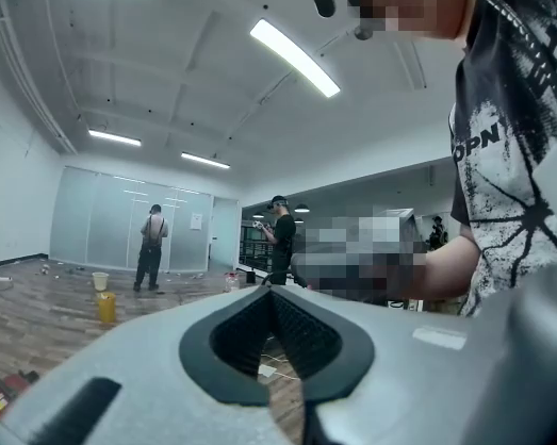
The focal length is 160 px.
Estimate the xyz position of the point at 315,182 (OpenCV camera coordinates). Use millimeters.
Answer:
(787, -828, 3263)

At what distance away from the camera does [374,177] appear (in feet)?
7.94

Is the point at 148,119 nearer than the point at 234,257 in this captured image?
Yes

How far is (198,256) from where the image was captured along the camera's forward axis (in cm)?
452.2

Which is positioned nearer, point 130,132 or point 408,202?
point 130,132

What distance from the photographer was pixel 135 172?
129.24 inches

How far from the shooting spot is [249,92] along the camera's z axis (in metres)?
2.53

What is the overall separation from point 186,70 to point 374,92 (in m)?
3.42

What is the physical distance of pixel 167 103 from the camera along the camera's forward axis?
2.49m

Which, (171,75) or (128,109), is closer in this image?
(171,75)

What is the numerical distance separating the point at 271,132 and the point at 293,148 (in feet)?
2.36

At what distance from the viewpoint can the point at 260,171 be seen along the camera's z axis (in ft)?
16.09

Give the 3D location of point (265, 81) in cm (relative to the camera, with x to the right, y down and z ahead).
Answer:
(-19.3, -258.0, 230.8)

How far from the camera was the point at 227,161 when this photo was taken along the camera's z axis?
508.3 centimetres

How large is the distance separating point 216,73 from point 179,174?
10.158 ft

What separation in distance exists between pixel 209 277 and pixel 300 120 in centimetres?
455.6

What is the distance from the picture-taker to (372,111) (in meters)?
2.29

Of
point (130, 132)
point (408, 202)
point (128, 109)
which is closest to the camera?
point (128, 109)

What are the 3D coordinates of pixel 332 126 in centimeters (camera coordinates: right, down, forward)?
(116.4, -198.4, 294.1)

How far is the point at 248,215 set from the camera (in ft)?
23.19

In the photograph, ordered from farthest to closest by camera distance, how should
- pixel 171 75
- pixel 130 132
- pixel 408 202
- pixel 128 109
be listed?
pixel 408 202 → pixel 130 132 → pixel 128 109 → pixel 171 75

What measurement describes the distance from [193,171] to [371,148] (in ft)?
15.56

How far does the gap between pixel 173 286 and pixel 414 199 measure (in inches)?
279.46
